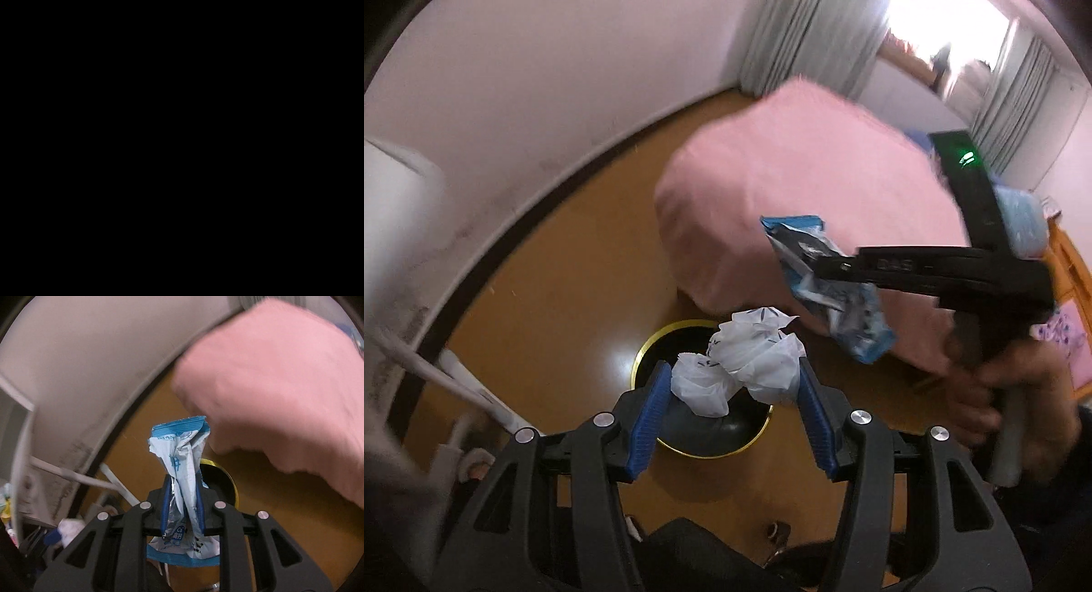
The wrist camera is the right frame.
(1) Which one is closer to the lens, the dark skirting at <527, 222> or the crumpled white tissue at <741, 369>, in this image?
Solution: The crumpled white tissue sits closer.
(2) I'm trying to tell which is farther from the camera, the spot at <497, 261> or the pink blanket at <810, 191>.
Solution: I'd go with the spot at <497, 261>.
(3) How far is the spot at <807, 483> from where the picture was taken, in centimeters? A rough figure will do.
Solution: Roughly 60 cm.
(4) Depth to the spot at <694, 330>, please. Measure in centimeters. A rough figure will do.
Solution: The spot at <694, 330> sits about 53 cm away.
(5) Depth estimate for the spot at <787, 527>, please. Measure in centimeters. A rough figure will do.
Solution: It's 48 cm away.
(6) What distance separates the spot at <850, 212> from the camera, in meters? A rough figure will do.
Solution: Its depth is about 0.56 m.
